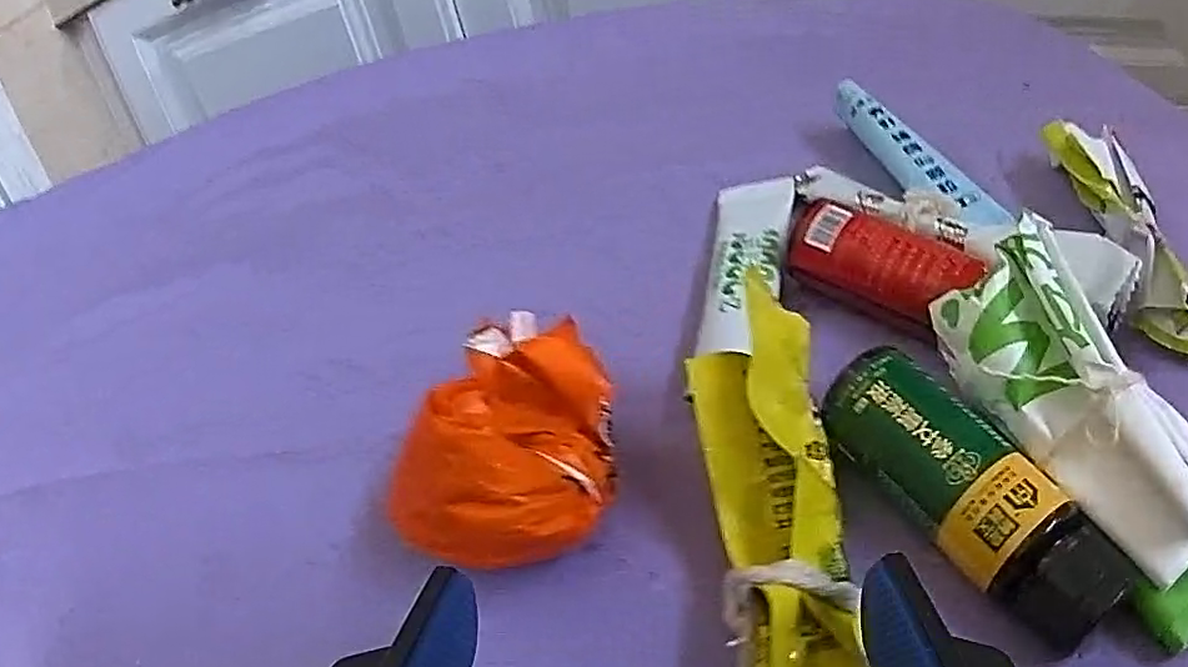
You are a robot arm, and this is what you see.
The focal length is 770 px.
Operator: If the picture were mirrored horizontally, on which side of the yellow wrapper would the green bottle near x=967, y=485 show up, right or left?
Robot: Left
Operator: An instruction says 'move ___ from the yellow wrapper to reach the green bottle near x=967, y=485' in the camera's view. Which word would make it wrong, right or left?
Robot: Left
